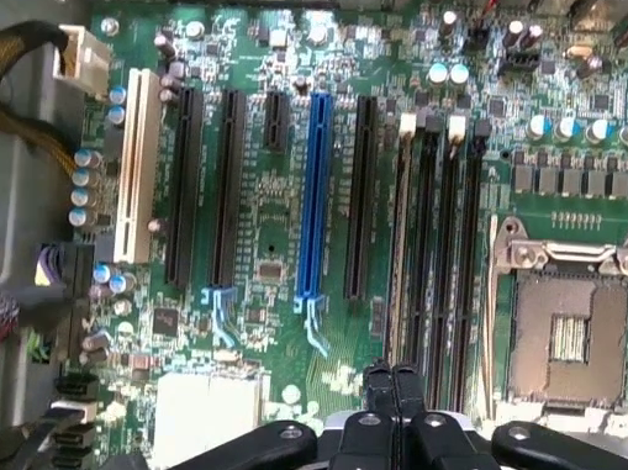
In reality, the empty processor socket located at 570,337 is 0.048 m wide.
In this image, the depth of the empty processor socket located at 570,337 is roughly 0.212 m.
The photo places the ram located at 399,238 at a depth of 0.217 m.
